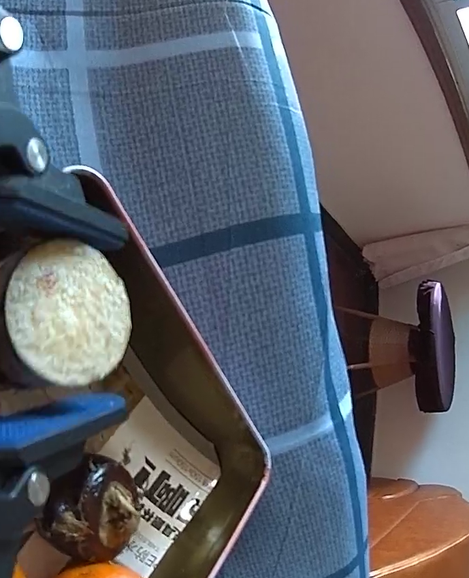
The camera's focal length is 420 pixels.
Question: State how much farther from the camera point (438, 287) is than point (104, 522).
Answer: That's about 1563 millimetres.

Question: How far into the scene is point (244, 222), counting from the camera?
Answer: Close to 194 millimetres.

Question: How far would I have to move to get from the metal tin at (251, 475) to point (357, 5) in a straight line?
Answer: About 1256 millimetres, straight-line.

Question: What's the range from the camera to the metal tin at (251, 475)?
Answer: About 174 millimetres from the camera.

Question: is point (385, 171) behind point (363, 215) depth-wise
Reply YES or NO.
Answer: NO

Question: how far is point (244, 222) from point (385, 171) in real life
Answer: About 1693 millimetres apart.

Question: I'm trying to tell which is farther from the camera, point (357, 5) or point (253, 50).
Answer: Point (357, 5) is the farther one.

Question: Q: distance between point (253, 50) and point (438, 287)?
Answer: Straight line: 1741 millimetres.

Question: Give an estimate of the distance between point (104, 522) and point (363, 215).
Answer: Roughly 2061 millimetres.

